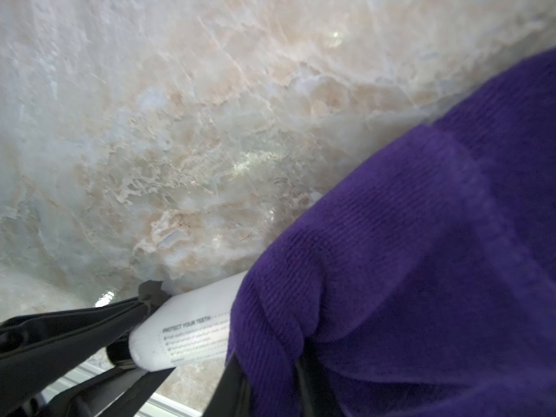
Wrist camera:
(1) How far off is the spot at (341, 173) from whoever took this picture?
Options: 6.0 cm | 14.0 cm | 9.1 cm
Solution: 9.1 cm
(2) The spot at (101, 162) or the spot at (49, 300), farther from camera?
Options: the spot at (49, 300) | the spot at (101, 162)
Solution: the spot at (49, 300)
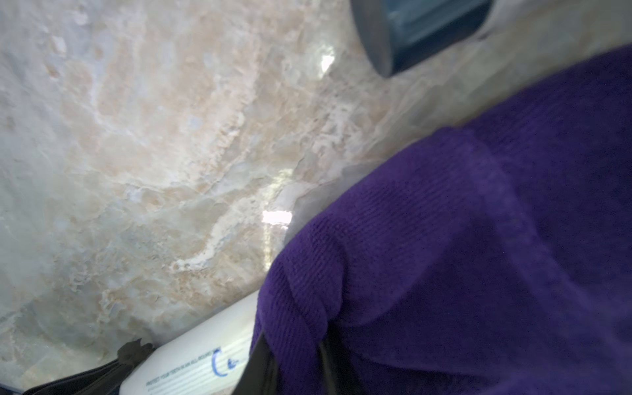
(3) How far off is the spot at (337, 137) from whoever took this picture?
Options: 8.1 cm | 11.4 cm
Solution: 8.1 cm
(4) The spot at (150, 262) or the spot at (155, 29), farther from camera?
Options: the spot at (150, 262) | the spot at (155, 29)
Solution: the spot at (150, 262)
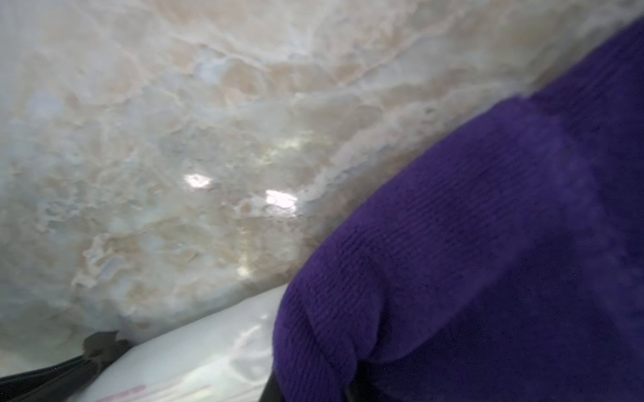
(5) How far off is the spot at (0, 220) from whoever took this picture?
Options: 8.2 cm | 5.8 cm | 11.6 cm
Solution: 11.6 cm
(6) The spot at (18, 361) or the spot at (6, 385), farther from camera?
Options: the spot at (18, 361) | the spot at (6, 385)
Solution: the spot at (18, 361)
